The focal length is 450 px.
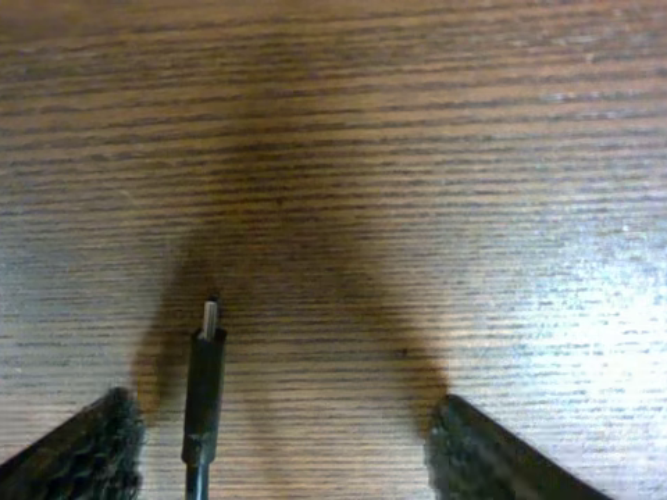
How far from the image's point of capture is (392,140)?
8.1cm

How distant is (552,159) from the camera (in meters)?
0.084

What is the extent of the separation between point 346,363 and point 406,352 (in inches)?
0.50

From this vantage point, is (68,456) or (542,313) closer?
(68,456)

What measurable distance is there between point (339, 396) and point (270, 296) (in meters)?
0.028

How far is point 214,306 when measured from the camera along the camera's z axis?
8.9 centimetres

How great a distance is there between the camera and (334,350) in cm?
9.5

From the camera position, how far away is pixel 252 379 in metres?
0.096

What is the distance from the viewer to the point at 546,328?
0.096m

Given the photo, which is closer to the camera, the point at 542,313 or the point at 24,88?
the point at 24,88

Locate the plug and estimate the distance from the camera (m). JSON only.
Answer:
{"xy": [207, 375], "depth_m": 0.089}

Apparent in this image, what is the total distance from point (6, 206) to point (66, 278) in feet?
0.058

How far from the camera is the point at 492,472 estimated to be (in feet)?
0.234

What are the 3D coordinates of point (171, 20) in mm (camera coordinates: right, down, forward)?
(-27, -38, 72)

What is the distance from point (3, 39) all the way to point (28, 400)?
75mm

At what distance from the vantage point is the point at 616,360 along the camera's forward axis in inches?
3.91

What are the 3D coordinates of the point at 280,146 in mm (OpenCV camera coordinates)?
(-10, -18, 80)
